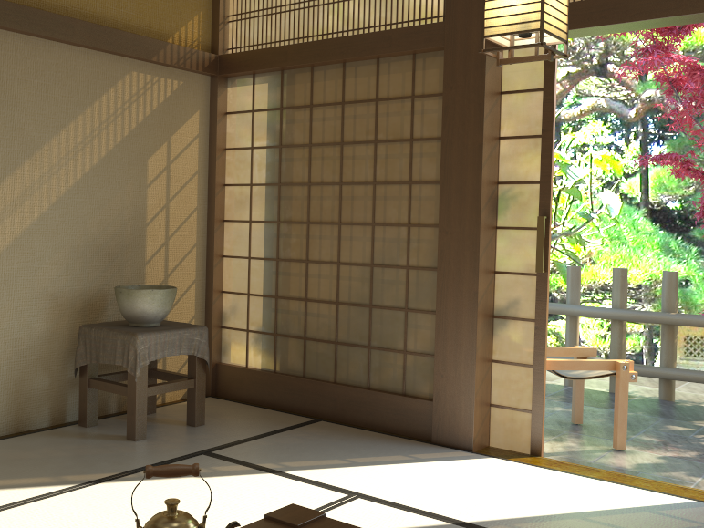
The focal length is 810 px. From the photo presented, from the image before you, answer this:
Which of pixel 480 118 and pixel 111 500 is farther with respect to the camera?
pixel 480 118

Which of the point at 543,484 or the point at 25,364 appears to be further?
the point at 25,364

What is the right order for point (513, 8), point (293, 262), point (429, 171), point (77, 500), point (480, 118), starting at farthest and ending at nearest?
point (293, 262) > point (429, 171) > point (480, 118) > point (77, 500) > point (513, 8)

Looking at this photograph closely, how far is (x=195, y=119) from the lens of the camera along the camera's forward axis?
5491 mm

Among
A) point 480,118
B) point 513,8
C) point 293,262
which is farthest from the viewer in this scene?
point 293,262

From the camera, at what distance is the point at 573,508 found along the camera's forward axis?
3.57 metres

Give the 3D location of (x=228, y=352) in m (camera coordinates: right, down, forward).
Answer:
(-0.87, 0.62, 5.66)

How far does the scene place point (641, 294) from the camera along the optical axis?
9.87 meters

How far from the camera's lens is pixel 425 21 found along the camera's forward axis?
4659 mm

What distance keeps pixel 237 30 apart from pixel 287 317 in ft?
6.60

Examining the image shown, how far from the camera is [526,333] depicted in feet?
14.6

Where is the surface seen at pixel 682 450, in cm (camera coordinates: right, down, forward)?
(202, 114, 500)

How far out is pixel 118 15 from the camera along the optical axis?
16.2 feet

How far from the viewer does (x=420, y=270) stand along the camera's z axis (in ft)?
15.5

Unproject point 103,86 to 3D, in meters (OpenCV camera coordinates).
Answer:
(-1.51, -1.08, 4.88)

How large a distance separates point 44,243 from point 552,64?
3003 millimetres

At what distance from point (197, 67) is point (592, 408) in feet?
12.5

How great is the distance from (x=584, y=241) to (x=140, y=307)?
6.87 meters

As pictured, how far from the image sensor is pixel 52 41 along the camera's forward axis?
458cm

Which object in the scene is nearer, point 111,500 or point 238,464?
point 111,500

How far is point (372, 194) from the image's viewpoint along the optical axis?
16.1ft

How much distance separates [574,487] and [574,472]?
28 cm

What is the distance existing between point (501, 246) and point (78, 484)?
98.5 inches
